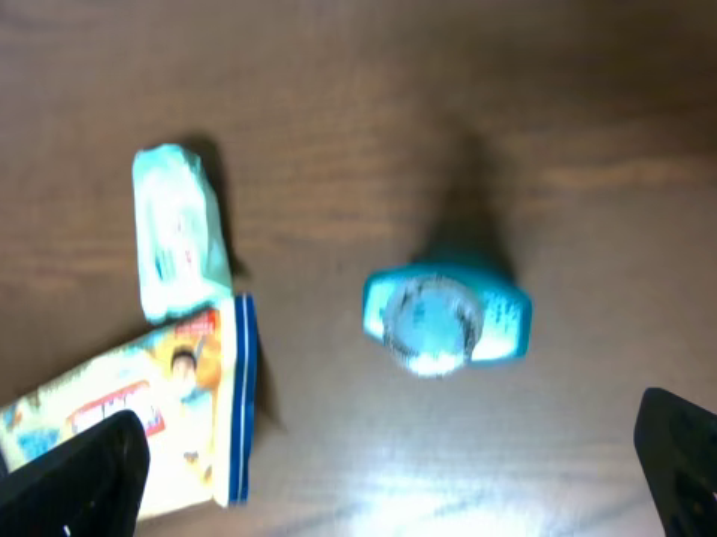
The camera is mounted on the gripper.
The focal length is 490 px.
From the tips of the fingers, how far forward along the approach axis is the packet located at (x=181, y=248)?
22.9 centimeters
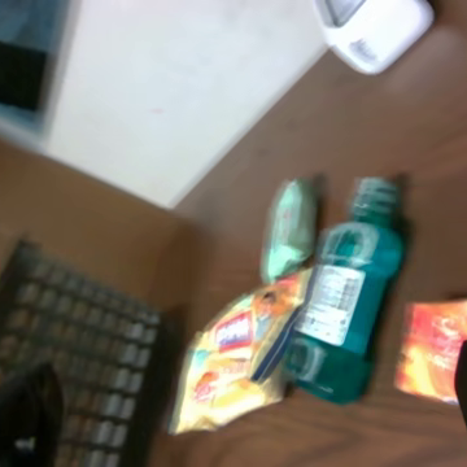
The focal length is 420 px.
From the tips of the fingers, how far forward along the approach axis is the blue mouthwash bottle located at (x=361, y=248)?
20.4 centimeters
